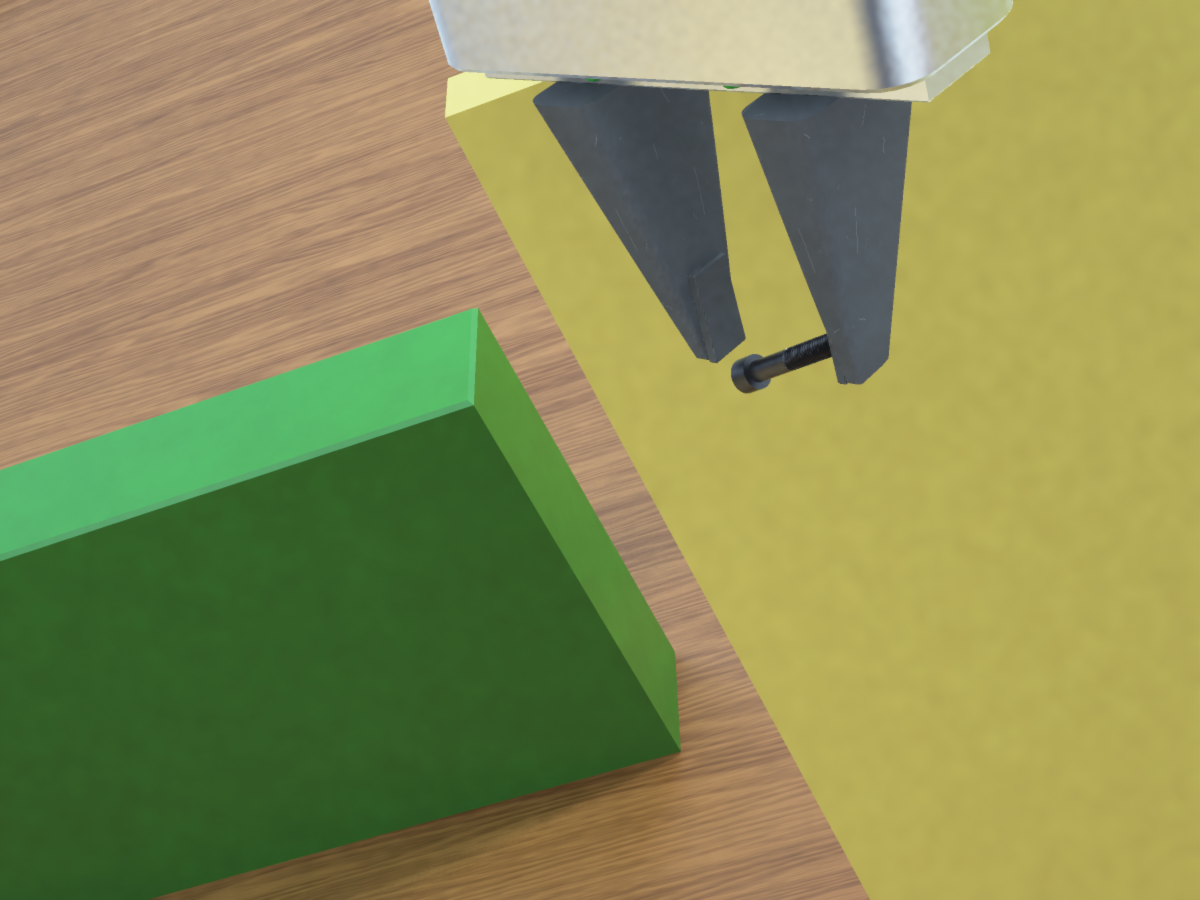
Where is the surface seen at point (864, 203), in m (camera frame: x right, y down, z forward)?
(0.050, -0.047, 0.395)

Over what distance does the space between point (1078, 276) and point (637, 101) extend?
0.234m

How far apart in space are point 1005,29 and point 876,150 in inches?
6.98

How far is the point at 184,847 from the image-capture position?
2.078 metres

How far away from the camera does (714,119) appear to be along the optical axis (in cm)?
56.8

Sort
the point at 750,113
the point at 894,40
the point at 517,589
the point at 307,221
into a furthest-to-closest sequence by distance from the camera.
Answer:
the point at 307,221 → the point at 517,589 → the point at 750,113 → the point at 894,40

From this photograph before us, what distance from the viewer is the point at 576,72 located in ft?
1.307

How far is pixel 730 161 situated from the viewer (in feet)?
1.894

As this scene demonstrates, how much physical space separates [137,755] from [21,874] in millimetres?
232

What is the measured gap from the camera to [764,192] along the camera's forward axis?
584mm

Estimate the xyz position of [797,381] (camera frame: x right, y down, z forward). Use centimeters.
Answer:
(6.0, -2.1, 63.0)

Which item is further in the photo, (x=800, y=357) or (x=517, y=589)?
(x=517, y=589)

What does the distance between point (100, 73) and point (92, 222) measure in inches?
19.44

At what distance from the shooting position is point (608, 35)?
38.7 centimetres

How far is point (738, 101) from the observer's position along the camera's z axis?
564mm

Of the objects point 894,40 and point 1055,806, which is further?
point 1055,806

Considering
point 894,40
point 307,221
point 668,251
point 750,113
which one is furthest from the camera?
point 307,221

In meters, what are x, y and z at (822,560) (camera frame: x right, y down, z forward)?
(0.073, 0.036, 0.681)

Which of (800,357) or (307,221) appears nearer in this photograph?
(800,357)

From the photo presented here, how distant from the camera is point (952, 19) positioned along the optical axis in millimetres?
355

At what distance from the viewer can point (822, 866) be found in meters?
1.839

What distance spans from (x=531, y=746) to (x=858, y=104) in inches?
64.75

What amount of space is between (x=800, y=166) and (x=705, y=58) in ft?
0.085
